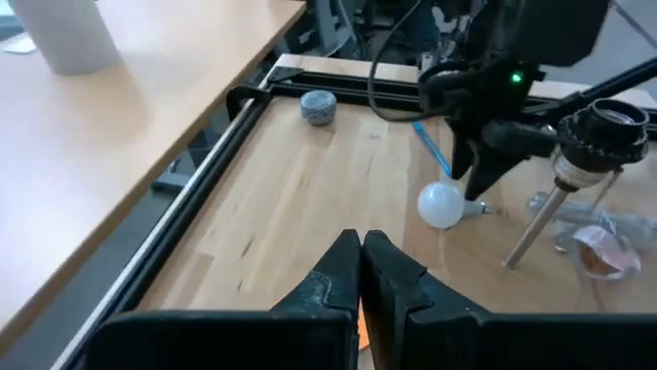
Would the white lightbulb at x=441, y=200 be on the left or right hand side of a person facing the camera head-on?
Left.
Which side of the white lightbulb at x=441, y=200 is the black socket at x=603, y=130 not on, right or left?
Left.
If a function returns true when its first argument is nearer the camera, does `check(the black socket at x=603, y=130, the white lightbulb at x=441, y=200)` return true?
Yes.
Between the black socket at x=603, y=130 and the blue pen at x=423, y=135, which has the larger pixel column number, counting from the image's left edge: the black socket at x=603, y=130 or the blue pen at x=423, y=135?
The black socket.
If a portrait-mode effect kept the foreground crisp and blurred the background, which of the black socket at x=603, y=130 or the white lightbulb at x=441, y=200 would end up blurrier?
The white lightbulb.
